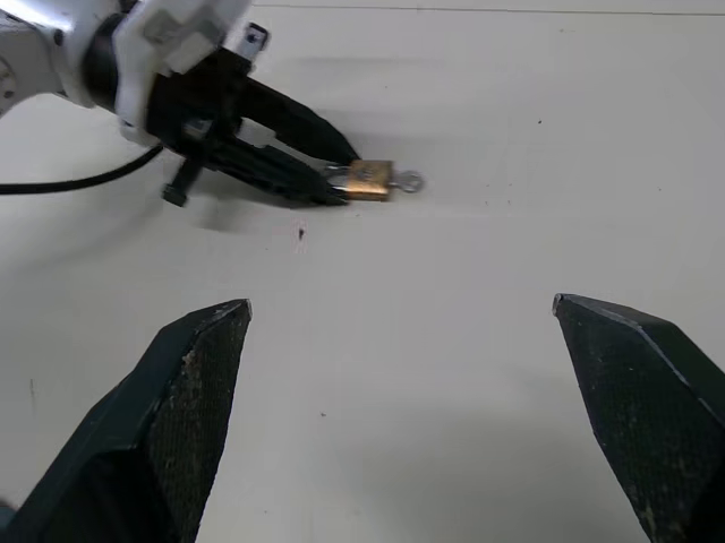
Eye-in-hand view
what depth is pixel (196, 456) at
Reply in plain English. -> Estimated at 7.1 centimeters.
Which would the camera see as farther away: pixel (656, 515) or pixel (207, 231)? Reply in plain English. -> Pixel (207, 231) is more distant.
How long would a straight line from pixel (225, 85) to pixel (656, 515) be? Reply in plain English. -> It comes to 22.2 centimeters.
How far would I have to move to get from pixel (629, 414) to pixel (255, 170) in a straight line? Reply in plain English. -> It comes to 19.8 centimeters.
Which of pixel (629, 414) and pixel (255, 170) is the camera farther from? Reply in plain English. -> Pixel (255, 170) is farther.
If you stretched a string from pixel (207, 231) straight to pixel (196, 456), how long would it be? Reply in plain English. -> Approximately 18.8 centimeters.
Is pixel (225, 85) farther from the camera than pixel (395, 136)? -> no
